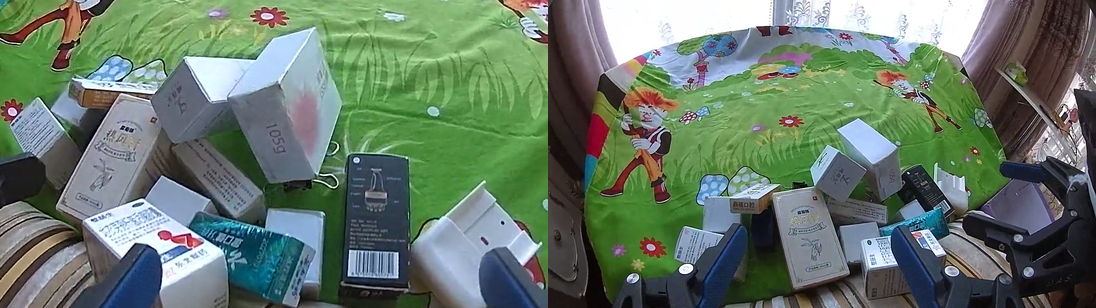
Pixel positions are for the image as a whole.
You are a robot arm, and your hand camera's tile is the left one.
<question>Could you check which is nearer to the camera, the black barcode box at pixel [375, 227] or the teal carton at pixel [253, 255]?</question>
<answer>the teal carton</answer>
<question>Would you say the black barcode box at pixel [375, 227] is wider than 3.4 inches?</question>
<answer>no</answer>
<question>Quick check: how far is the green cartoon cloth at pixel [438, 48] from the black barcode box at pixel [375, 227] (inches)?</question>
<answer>8.1 inches</answer>
